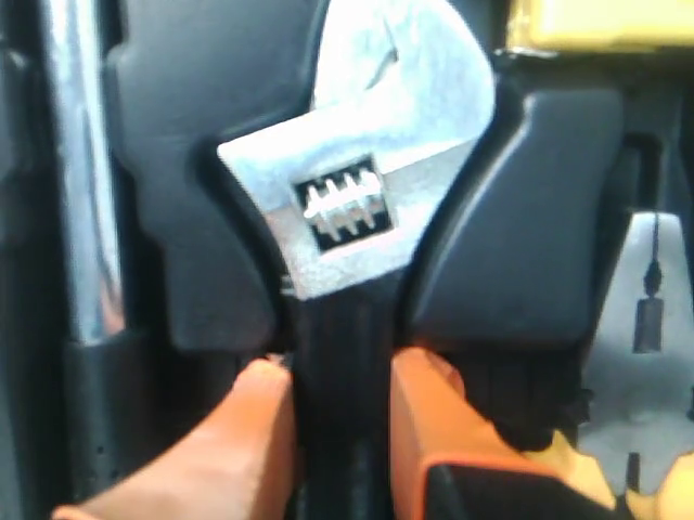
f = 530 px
1. How far from the camera would you say the surface at x=549, y=257 is?
Roughly 10 cm.
2. What distance separates the surface at x=375, y=209 from the camera?
Roughly 10 cm.
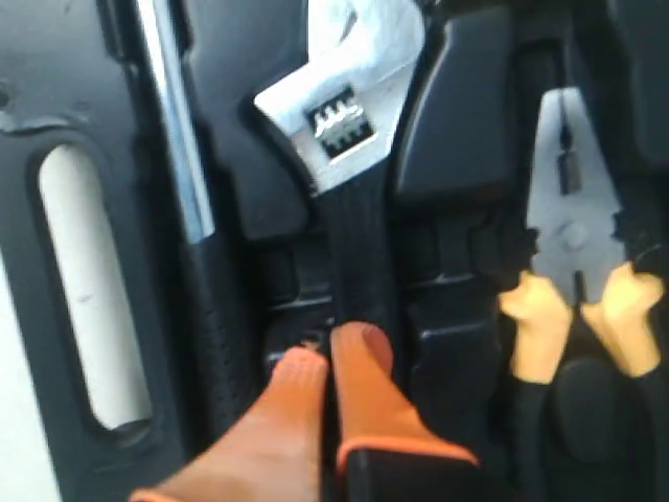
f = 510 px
3. How far from the camera would you say the surface at x=638, y=230 is?
Roughly 14 cm.
4. What distance separates the surface at x=274, y=224 from the camera?
Roughly 15 cm.
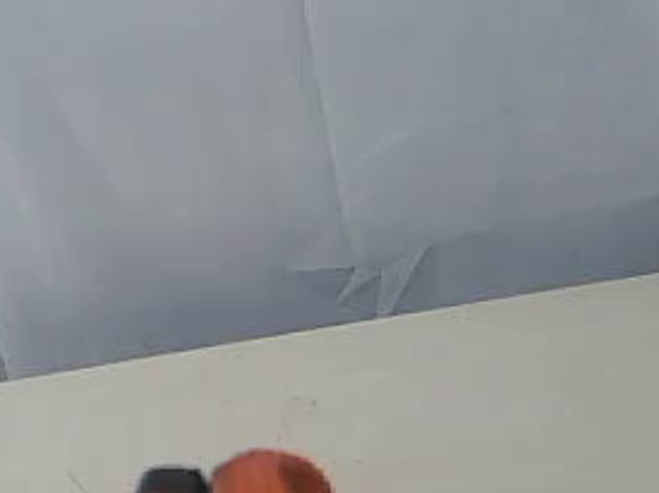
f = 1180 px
5. How far from the camera would you say the surface at x=123, y=171 is?
Roughly 74 cm.
6. What distance separates the surface at x=499, y=101 from the camera?
Roughly 75 cm.
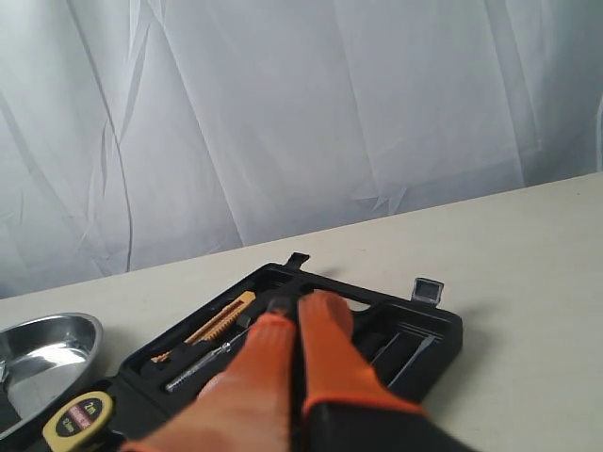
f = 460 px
7. How far from the camera would you say the surface at x=267, y=49 is?
Roughly 68 cm.
8. What distance separates the surface at x=26, y=290 from the camera?
Roughly 84 cm.
